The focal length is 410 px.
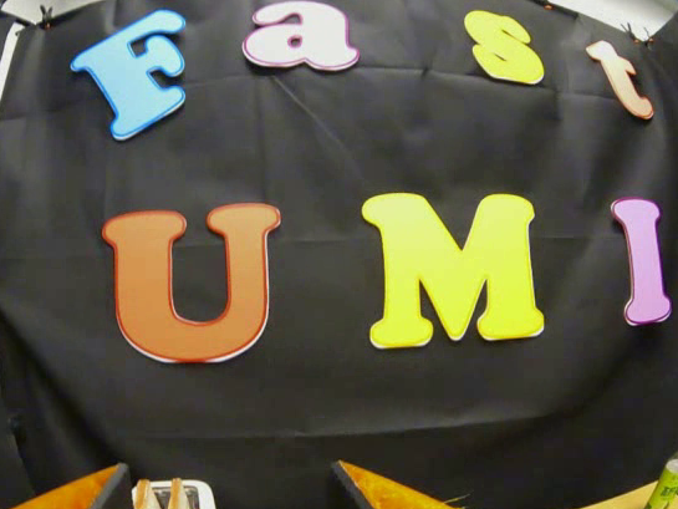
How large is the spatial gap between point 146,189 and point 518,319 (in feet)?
2.345

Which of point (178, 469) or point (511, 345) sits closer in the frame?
point (178, 469)

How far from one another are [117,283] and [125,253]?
0.196ft

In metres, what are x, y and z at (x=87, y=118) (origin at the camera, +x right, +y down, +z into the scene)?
(-0.461, -0.327, 0.623)

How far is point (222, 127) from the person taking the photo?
662 millimetres

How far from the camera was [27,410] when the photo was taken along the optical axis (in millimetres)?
518

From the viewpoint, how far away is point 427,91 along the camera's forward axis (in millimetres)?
699

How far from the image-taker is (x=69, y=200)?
0.592 metres

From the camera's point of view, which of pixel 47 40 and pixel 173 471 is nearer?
pixel 173 471

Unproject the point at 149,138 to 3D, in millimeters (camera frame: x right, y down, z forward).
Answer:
(-327, -254, 641)

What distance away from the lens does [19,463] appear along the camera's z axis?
1.539ft

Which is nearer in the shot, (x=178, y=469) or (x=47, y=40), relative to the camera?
(x=178, y=469)

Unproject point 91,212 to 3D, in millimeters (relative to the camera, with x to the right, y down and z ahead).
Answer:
(-426, -101, 599)

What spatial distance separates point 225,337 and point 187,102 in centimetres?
49.5

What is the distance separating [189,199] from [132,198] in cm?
10.4

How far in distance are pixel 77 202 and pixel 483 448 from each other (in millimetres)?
918

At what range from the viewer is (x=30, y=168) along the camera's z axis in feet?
1.894

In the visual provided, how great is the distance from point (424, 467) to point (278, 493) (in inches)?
10.90

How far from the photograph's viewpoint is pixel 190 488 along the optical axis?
16.80 inches

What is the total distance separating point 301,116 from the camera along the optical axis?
68.0 centimetres

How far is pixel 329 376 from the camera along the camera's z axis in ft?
2.061
